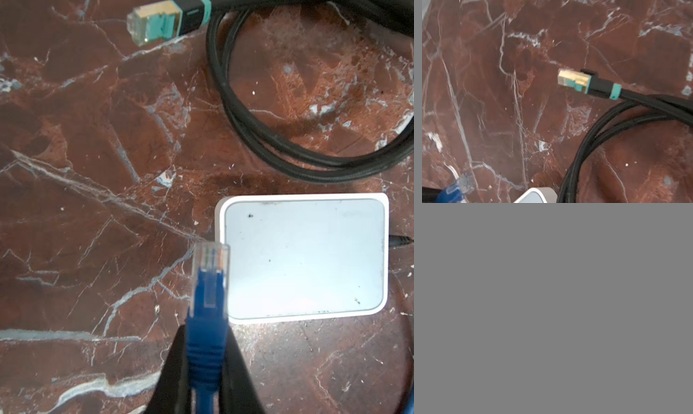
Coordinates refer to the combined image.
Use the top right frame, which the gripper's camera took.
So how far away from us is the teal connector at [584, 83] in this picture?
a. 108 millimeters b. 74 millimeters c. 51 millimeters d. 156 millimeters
d

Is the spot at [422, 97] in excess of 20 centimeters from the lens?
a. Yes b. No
a

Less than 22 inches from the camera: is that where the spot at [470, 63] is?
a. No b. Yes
b

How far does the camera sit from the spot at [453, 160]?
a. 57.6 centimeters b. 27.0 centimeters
b

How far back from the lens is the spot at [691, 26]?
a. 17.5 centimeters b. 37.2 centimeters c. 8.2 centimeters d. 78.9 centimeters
a

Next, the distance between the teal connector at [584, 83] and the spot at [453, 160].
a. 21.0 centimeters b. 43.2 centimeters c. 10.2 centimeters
a

